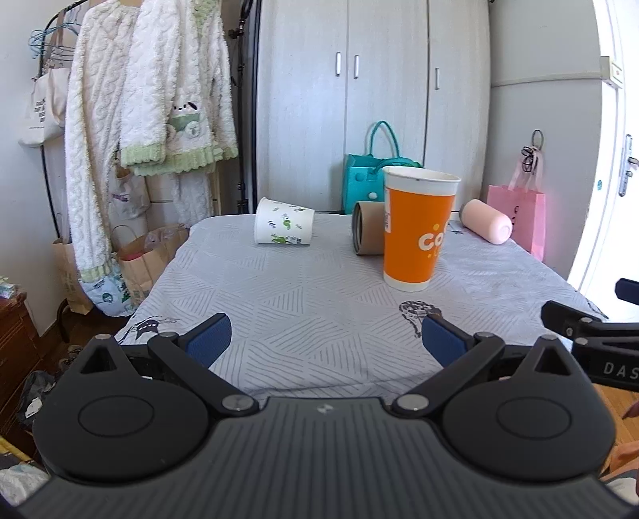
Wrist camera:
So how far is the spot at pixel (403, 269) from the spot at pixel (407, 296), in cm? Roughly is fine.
Roughly 3 cm in a straight line.
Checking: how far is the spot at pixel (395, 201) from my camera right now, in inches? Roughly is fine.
Estimated at 12 in.
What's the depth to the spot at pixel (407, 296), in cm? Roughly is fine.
Roughly 33 cm from the viewpoint.
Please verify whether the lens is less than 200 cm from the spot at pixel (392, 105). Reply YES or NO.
YES
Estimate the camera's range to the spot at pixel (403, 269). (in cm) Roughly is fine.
Around 33 cm.
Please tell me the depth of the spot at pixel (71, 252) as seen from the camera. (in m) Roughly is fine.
I'd say 0.89 m.
